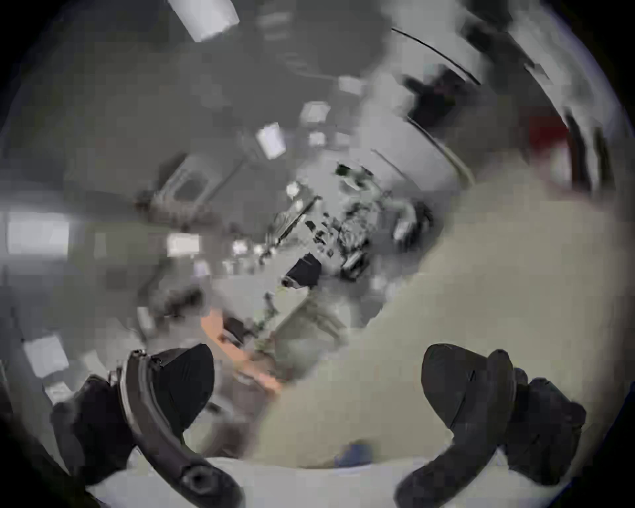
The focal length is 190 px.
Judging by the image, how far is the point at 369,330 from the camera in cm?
94.8

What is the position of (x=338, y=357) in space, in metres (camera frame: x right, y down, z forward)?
(0.113, 0.552, 0.909)

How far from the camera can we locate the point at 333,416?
0.514 metres

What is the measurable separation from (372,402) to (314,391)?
14.30 inches

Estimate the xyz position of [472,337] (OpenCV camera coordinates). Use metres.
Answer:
(0.480, 0.258, 0.414)

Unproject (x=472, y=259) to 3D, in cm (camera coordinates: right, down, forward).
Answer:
(75.3, 2.2, 71.1)

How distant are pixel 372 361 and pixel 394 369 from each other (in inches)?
5.53

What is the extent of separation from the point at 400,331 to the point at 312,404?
513mm

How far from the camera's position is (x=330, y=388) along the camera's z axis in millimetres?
694

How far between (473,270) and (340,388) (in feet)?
2.547

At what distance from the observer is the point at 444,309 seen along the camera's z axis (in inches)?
24.98

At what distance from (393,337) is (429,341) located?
0.208 m

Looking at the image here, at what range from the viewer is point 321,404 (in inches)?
24.20

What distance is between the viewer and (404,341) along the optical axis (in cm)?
67.0

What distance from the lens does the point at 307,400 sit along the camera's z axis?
702 mm

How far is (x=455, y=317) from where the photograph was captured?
548 millimetres

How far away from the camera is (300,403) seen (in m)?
0.702

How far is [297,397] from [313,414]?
0.220 metres
